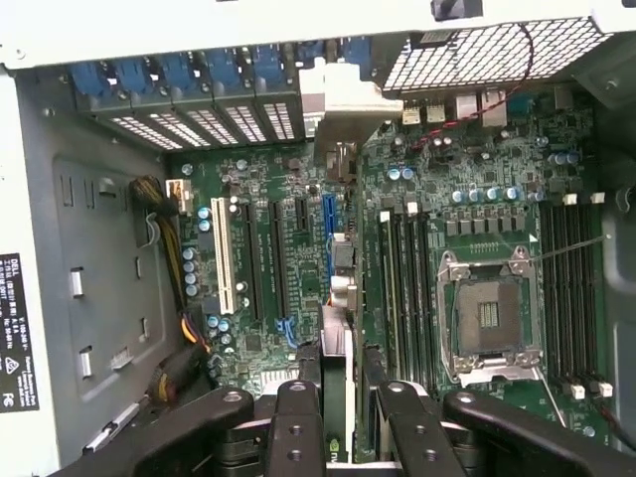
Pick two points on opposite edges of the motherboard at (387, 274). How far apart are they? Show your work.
Real span ≈ 31.7 cm
Edges: (184, 283), (601, 266)
Apparent span = √((601 − 184)² + (283 − 266)²) = 417 px
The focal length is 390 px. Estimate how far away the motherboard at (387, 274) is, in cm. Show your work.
Distance = focal length × real span ÷ apparent span = 390 × 31.7 ÷ 417 = 29.6 cm
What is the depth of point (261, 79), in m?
0.186
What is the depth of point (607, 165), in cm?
28.5
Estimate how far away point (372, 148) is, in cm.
29.5
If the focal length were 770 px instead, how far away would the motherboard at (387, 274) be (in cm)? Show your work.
Distance = focal length × real span ÷ apparent span = 770 × 31.7 ÷ 417 = 58.5 cm
